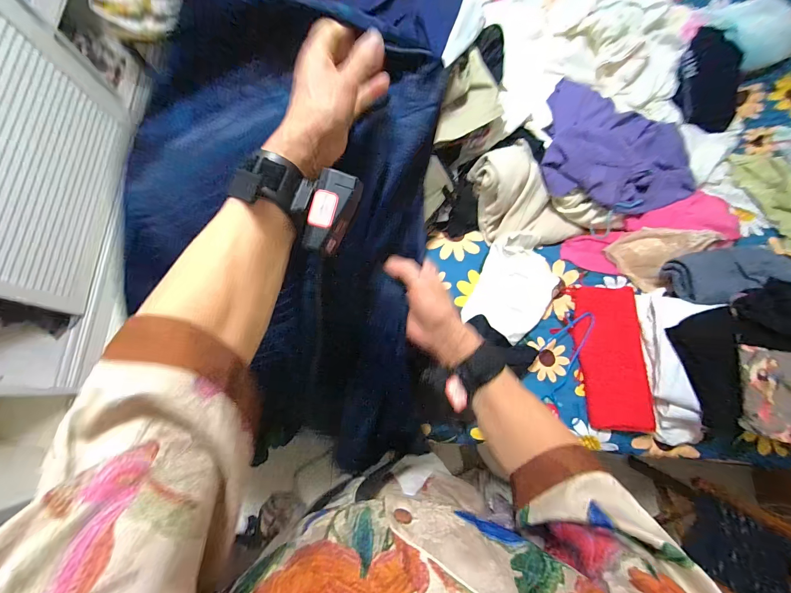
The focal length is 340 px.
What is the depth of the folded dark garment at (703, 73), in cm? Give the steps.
Endpoints: (717, 29), (699, 128)
True size ≈ 28.4 cm
Size in the image = √((717 - 699)² + (128 - 29)²) = 101 px
Distance from the camera = focal length · true size / size in the image = 340 · 28.4 / 101 = 95.6 cm
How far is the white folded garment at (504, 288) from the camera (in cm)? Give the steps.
Endpoints: (536, 236), (491, 327)
True size ≈ 25.8 cm
Size in the image = √((536 - 491)² + (327 - 236)²) = 102 px
Distance from the camera = focal length · true size / size in the image = 340 · 25.8 / 102 = 86.0 cm
